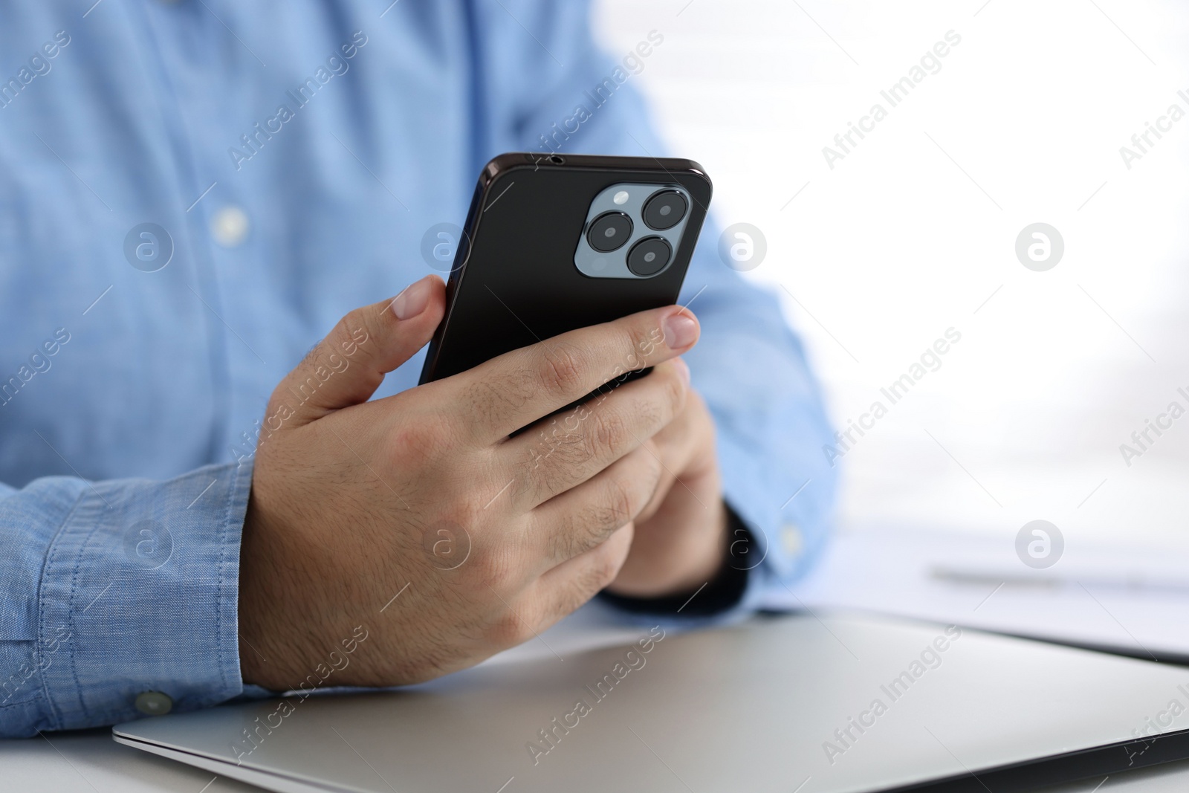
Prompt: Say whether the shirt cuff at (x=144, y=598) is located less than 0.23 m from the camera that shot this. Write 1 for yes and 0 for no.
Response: 0

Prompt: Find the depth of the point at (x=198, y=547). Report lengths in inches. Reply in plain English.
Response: The estimated depth of the point at (x=198, y=547) from the camera is 14.4 in.

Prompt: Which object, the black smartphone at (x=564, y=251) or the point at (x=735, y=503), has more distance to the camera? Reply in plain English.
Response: As for the black smartphone at (x=564, y=251) and the point at (x=735, y=503), the farther away is the point at (x=735, y=503).

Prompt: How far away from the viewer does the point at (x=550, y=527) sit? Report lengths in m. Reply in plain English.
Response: The distance from the camera to the point at (x=550, y=527) is 0.393 m.

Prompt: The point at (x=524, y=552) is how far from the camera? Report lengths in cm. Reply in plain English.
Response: From the lens, the point at (x=524, y=552) is about 38.6 cm away.

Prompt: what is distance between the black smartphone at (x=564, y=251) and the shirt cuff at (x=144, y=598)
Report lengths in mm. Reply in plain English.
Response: Going straight from the black smartphone at (x=564, y=251) to the shirt cuff at (x=144, y=598) covers 171 mm.

